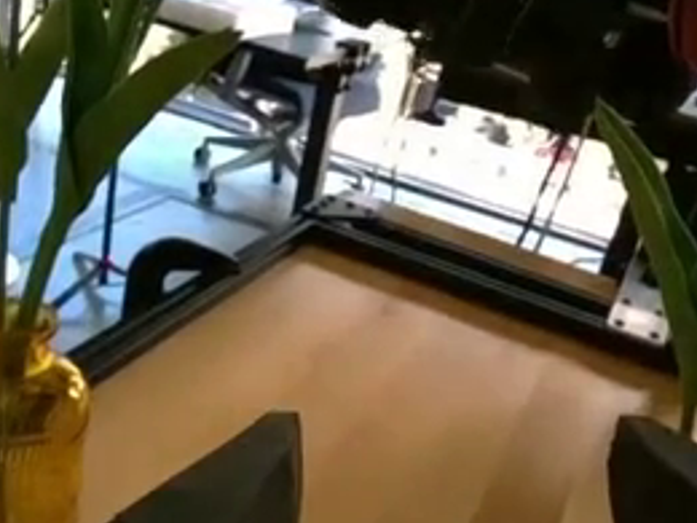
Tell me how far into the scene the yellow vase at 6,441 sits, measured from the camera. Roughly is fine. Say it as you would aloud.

thirty-six centimetres

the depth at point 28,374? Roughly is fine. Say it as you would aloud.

thirty-six centimetres

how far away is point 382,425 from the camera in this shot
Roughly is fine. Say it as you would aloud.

fifty-seven centimetres

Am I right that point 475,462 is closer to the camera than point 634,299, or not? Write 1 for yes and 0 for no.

1

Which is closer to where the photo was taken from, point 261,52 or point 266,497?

point 266,497

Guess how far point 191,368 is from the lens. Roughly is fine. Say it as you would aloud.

fifty-eight centimetres

